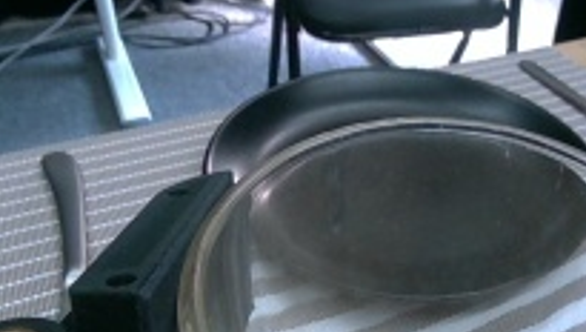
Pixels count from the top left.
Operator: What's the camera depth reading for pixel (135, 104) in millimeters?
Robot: approximately 1568 mm
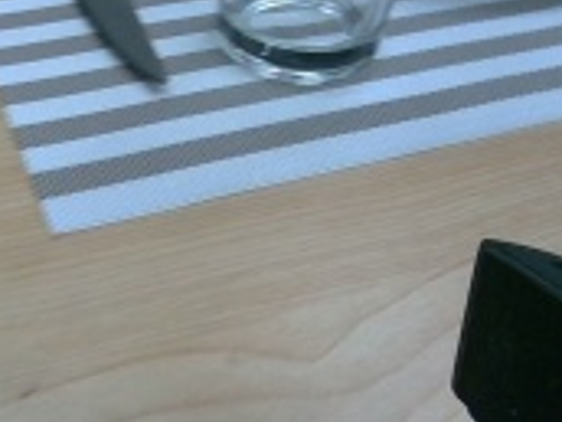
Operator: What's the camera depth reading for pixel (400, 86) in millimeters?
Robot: approximately 256 mm
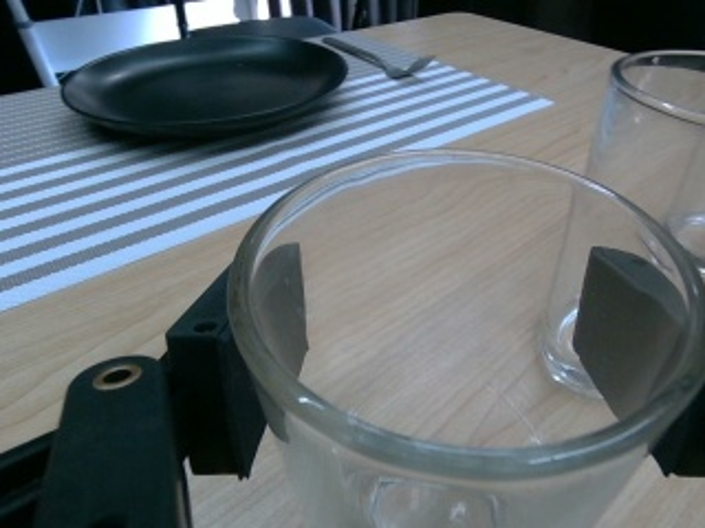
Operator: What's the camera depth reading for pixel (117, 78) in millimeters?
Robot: approximately 410 mm
